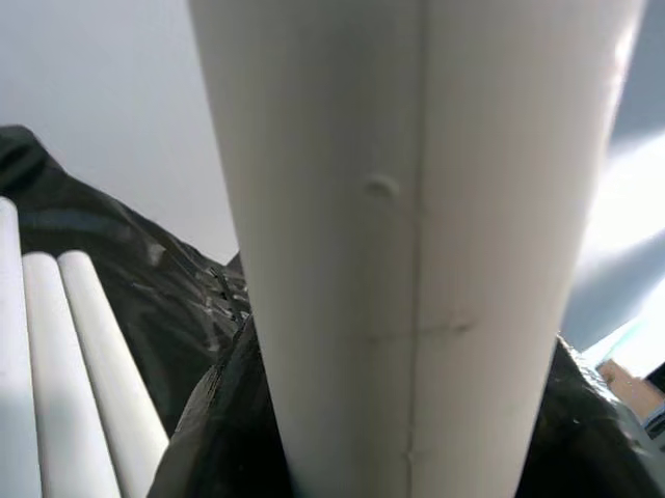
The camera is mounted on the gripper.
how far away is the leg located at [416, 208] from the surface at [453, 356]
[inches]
My estimate is 0.9 inches.

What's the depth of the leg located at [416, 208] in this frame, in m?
It's roughly 0.048 meters from the lens.

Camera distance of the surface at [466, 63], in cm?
Its depth is about 4.2 centimeters.

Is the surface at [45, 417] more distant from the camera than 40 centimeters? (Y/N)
N

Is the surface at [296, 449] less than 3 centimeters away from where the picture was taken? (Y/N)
N

